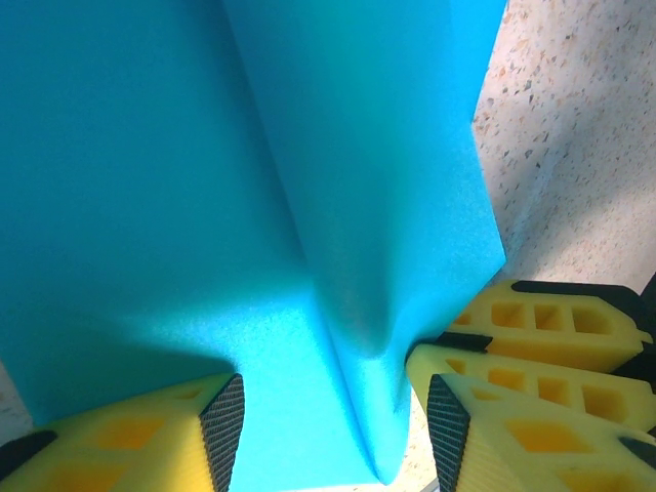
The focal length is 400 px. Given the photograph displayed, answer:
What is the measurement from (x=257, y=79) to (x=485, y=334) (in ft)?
0.335

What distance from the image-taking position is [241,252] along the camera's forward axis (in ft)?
0.239

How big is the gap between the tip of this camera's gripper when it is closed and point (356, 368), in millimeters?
18

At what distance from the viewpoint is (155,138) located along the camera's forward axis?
0.183 ft

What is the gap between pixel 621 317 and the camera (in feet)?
0.397

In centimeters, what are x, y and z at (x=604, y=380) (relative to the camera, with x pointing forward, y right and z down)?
(10.6, 7.4, 3.6)

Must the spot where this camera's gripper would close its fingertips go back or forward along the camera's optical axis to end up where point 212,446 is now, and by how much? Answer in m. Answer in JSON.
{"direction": "back", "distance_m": 0.019}

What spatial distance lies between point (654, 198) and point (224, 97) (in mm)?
346

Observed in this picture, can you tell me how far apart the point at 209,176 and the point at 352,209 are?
0.105 ft

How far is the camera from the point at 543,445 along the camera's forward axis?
70 mm

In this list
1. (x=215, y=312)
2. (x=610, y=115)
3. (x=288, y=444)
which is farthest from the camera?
(x=610, y=115)

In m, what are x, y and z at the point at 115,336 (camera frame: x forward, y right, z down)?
(0.066, -0.035, 0.015)

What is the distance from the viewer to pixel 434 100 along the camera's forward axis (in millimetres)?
86

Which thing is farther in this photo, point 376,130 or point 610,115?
point 610,115

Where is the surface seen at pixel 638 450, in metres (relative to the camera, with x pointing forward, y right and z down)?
(0.059, 0.046, 0.031)

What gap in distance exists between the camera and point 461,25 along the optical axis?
81 mm

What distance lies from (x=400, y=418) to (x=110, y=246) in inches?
4.56

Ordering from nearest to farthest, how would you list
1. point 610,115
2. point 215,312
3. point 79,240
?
point 79,240 → point 215,312 → point 610,115

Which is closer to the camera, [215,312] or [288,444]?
[215,312]

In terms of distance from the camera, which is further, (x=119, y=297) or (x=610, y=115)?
(x=610, y=115)

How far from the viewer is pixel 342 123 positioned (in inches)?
2.88

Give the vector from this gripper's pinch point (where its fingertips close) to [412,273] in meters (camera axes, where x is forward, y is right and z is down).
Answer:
(0.013, 0.021, -0.027)

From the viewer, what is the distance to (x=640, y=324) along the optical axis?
0.119 m

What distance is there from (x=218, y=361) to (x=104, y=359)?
2.3cm

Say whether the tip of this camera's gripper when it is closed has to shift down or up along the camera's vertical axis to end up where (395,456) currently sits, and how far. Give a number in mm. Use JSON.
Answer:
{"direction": "down", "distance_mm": 46}

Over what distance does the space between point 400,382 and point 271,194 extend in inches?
3.36

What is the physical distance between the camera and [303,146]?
7.0 cm
